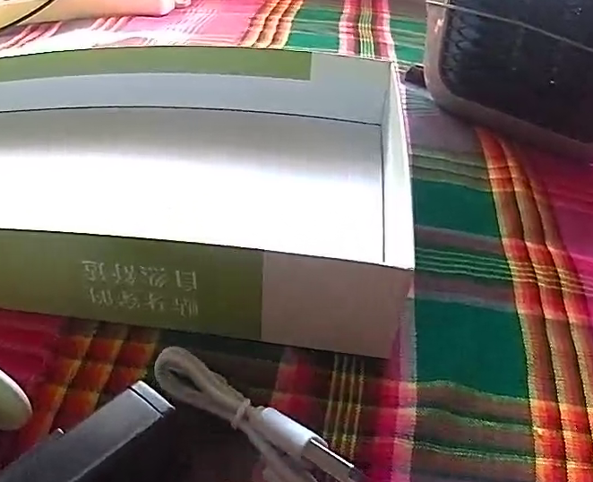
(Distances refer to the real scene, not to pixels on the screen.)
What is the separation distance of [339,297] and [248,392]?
0.115ft

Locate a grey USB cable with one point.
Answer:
(263, 429)

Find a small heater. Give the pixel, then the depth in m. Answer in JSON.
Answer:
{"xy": [550, 26], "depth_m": 0.225}

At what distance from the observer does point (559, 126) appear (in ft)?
0.812

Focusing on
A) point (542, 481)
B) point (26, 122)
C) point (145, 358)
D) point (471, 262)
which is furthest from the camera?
point (26, 122)

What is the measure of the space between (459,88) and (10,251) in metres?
0.219

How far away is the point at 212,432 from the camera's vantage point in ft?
0.435

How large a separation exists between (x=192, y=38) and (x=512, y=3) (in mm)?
220

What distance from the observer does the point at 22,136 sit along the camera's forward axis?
0.818ft

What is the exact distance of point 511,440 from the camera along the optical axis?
5.35 inches

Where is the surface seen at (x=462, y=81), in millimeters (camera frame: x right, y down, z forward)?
(83, -83, 262)

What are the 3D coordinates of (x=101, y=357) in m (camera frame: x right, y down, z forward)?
(-0.056, 0.032, 0.149)

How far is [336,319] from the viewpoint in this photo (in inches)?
5.76

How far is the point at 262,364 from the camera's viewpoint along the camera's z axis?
151mm

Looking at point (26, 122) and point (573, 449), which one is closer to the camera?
point (573, 449)

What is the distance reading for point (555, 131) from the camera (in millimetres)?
250

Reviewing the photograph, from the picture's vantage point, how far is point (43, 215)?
199 mm

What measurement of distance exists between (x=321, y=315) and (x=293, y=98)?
142 millimetres

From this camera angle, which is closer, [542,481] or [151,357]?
[542,481]
